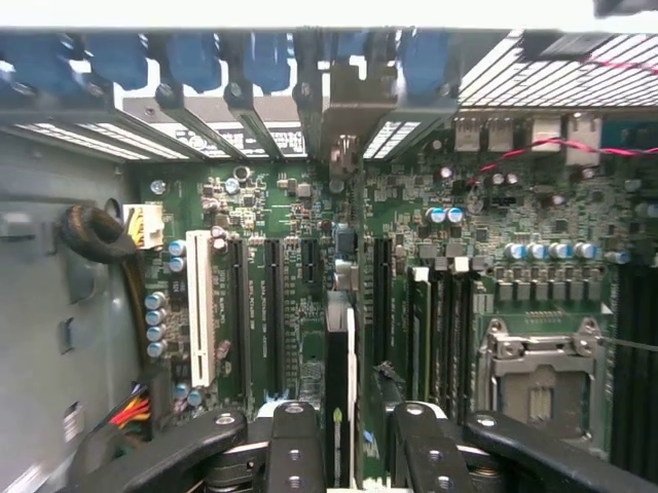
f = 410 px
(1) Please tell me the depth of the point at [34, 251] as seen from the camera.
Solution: 15.4 centimeters
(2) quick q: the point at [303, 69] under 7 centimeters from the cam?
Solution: no
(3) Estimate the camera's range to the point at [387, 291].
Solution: 22.6 centimeters
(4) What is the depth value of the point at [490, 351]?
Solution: 23.1 centimeters
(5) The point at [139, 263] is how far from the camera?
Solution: 22.2 centimeters
